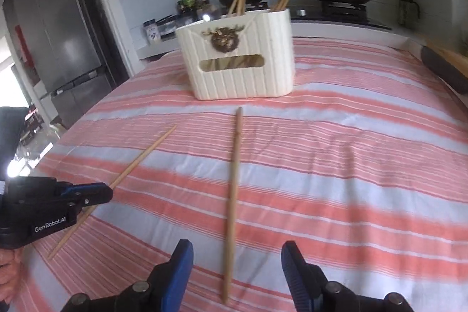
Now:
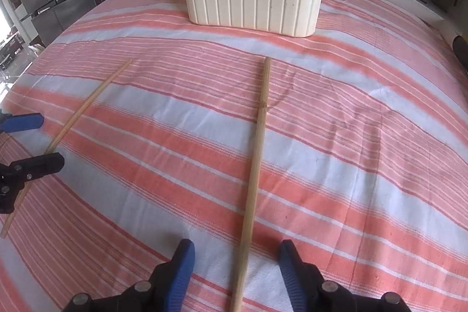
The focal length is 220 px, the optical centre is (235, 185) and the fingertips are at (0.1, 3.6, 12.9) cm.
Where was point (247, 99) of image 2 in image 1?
[245, 148]
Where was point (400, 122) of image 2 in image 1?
[371, 137]
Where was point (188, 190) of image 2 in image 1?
[206, 214]
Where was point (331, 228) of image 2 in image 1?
[320, 224]
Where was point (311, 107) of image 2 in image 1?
[293, 144]
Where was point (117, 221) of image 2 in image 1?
[150, 242]
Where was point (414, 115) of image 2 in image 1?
[385, 128]
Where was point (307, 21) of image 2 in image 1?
[284, 82]
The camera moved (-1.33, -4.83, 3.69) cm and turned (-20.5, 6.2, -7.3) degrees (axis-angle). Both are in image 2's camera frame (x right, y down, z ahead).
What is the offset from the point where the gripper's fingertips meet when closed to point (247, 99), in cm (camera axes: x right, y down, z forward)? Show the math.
In image 1: (245, 148)
Lens distortion: too large to triangulate
Depth ~ 16.3 cm
Right of the camera ~ 1.0 cm
Down from the camera ~ -6.8 cm
Offset = (right, down, depth) - fingertips = (1.0, -6.8, 16.3) - (0.1, 3.6, 12.9) = (0.9, -10.4, 3.4) cm
Between the fingers? no
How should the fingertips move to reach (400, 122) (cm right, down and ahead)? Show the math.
In image 1: (371, 137)
Lens distortion: too large to triangulate
Depth ~ 15.5 cm
Right of the camera ~ 15.2 cm
Down from the camera ~ -5.8 cm
Offset = (right, down, depth) - fingertips = (15.2, -5.8, 15.5) - (0.1, 3.6, 12.9) = (15.1, -9.4, 2.6) cm
Between the fingers? no
